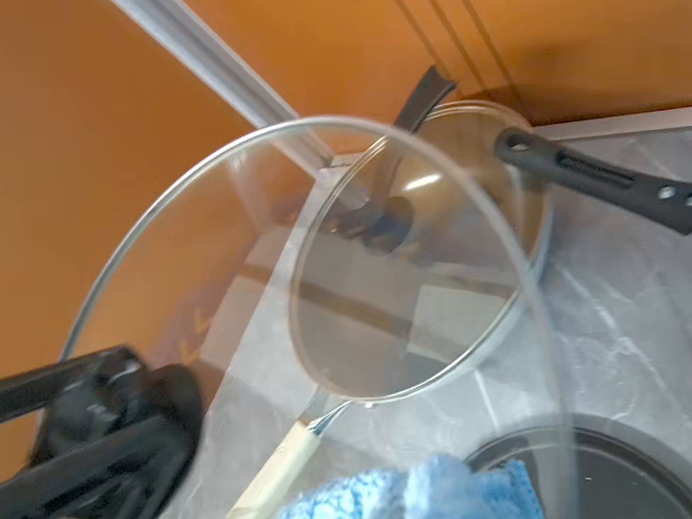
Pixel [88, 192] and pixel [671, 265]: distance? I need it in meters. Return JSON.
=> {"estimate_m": 0.680}
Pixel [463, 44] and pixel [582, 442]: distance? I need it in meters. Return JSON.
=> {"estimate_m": 0.398}
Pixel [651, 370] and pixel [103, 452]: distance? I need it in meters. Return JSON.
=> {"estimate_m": 0.369}
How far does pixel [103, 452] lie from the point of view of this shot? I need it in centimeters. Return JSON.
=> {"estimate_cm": 12.3}
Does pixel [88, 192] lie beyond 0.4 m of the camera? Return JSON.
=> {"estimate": true}
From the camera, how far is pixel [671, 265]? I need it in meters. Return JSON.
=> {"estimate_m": 0.365}
